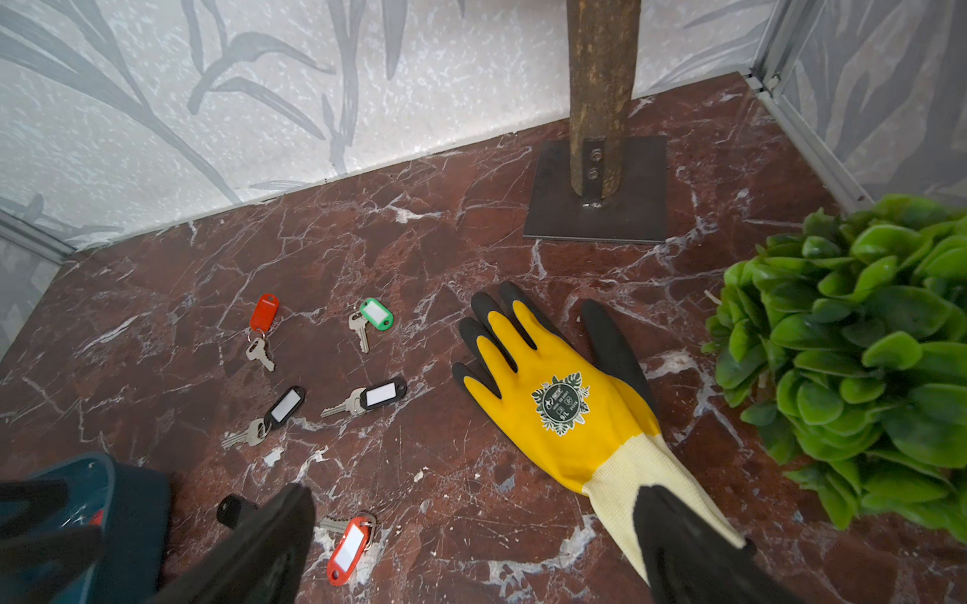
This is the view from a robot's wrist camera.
Q1. How far forward must the end effector still travel before its fingertips draw even with the yellow glove at (582, 422)? Don't use digits.
A1. Thirteen centimetres

Q2. Along the approach axis only, how far from the fingertips to the red-tagged key at (263, 315)? Don't use digits.
A2. Thirty centimetres

Q3. The silver key at (257, 349) is to the right of the end effector, true? (yes/no)
A3. No

